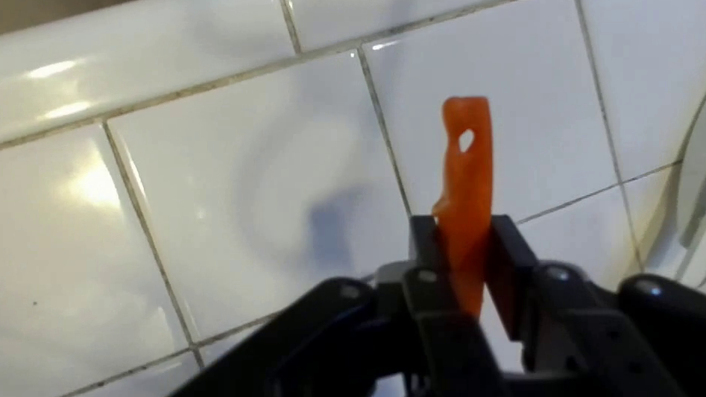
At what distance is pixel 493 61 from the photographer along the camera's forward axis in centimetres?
25.0

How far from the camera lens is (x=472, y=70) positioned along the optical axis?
9.79 inches

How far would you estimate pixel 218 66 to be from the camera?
0.744ft

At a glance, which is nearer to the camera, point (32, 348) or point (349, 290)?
point (349, 290)

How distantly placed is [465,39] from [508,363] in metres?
0.159

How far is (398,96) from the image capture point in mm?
243

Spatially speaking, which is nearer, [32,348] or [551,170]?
[32,348]

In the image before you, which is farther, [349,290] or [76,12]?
[76,12]

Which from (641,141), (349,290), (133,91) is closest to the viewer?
(349,290)

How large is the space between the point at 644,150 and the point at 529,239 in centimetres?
7.5

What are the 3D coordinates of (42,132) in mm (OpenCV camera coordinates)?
(-122, -26, 218)

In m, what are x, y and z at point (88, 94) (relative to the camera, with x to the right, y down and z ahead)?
(-0.105, -0.041, 0.219)

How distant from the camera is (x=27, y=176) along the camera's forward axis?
219mm

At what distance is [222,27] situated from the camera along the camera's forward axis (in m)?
0.225

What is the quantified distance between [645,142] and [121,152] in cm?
24.5

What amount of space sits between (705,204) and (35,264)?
296 millimetres

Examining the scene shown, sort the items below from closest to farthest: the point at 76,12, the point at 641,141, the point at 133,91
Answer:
the point at 133,91 < the point at 641,141 < the point at 76,12

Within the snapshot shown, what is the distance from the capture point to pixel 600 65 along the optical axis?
26.2 cm

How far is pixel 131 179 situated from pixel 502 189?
16.5 centimetres

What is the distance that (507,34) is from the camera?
250 mm

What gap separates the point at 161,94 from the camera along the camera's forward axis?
0.735ft

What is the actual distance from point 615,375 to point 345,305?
2.06 inches

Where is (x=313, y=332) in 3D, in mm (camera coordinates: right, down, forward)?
(-8, 26, 107)
